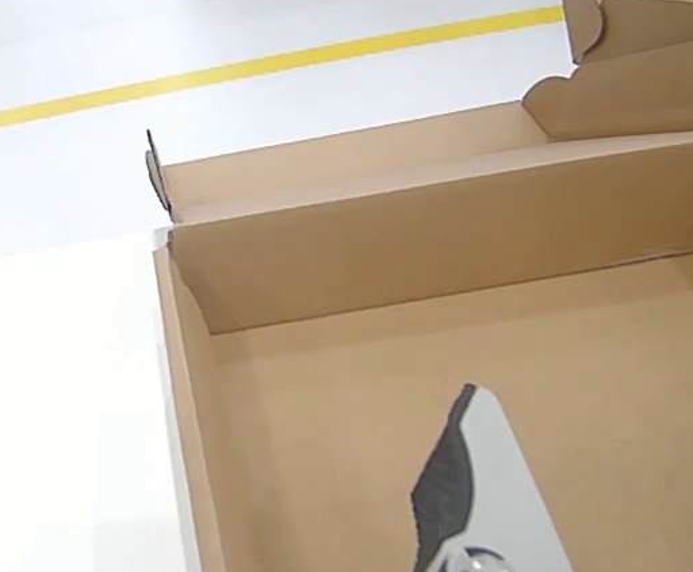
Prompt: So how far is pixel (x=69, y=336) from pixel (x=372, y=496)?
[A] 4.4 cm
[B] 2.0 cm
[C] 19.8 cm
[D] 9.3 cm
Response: C

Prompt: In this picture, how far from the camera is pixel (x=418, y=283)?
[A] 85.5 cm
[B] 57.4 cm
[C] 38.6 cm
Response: C

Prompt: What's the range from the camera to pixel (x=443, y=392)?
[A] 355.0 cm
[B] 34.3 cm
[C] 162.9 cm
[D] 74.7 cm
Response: B

